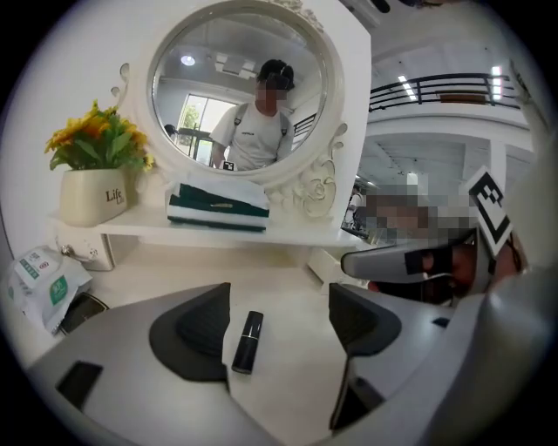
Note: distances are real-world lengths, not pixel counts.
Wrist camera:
A straight line from point (342, 169) to point (341, 143) would be 116 mm long.
In terms of distance to the camera, between point (188, 258) and point (341, 107) the larger belongs to point (341, 107).
The camera's distance to point (185, 280) comes out to 184 mm.
Between point (341, 143) and point (342, 169), the one lying at greater depth is point (342, 169).
The range from the camera to point (272, 284) is 237 mm.
Seen from the camera, point (345, 280) lies at a depth of 224 mm.
